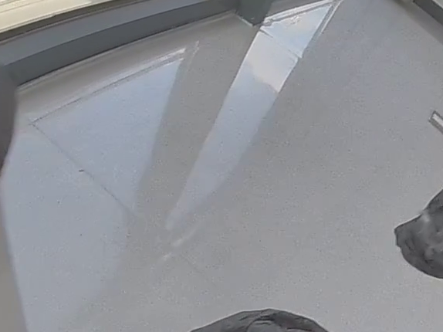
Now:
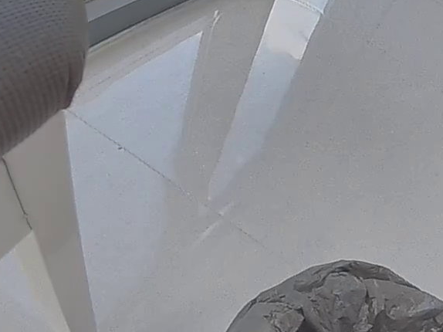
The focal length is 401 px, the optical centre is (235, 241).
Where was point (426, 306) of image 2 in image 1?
out of view
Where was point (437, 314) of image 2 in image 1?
out of view
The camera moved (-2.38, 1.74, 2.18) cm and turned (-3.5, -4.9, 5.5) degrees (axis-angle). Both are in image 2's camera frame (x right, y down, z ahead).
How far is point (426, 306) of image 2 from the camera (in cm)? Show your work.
Match in image 1: out of view, so can't triangulate
Depth: about 31.9 cm
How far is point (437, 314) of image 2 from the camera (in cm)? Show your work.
Match in image 1: out of view, so can't triangulate
Depth: about 31.8 cm
